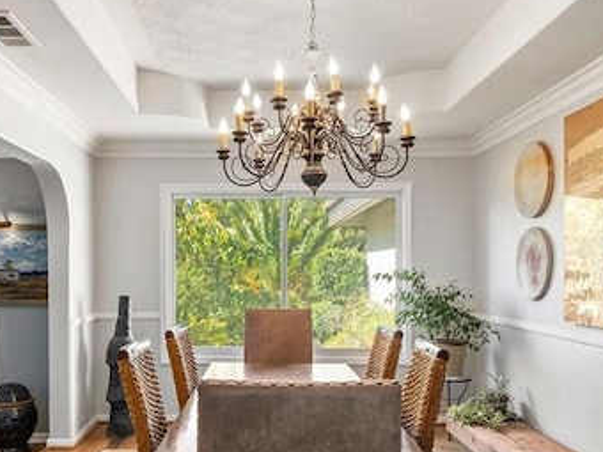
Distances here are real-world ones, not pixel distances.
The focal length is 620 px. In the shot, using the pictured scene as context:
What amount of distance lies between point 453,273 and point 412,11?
8.35ft

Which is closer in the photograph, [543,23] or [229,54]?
[543,23]

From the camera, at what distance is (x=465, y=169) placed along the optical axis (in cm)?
544

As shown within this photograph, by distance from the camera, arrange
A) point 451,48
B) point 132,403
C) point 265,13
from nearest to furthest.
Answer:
1. point 132,403
2. point 265,13
3. point 451,48

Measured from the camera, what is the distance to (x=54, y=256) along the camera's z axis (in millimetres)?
4412

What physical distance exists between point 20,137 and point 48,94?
0.38m

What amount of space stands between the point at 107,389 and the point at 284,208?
7.06 feet

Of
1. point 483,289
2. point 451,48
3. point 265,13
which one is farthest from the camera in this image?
point 483,289

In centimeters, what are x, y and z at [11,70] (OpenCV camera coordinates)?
(-155, -83, 328)

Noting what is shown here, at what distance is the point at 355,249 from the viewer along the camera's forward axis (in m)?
5.44

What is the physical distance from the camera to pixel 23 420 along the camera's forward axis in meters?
4.12

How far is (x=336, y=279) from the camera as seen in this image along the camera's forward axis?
5420 mm

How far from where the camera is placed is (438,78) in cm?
447

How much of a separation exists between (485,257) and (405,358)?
41.5 inches

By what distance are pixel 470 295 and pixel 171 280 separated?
8.24 ft

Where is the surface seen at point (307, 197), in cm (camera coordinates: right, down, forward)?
(4, -23, 540)

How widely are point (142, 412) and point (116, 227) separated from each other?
3.22 m

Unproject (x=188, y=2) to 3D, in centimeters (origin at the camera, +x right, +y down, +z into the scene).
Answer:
(-57, -110, 316)

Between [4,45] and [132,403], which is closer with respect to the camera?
[132,403]

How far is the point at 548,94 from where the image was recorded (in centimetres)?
402

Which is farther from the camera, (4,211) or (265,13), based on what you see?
(4,211)

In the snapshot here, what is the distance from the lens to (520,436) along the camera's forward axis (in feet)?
12.7

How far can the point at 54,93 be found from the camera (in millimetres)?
3756
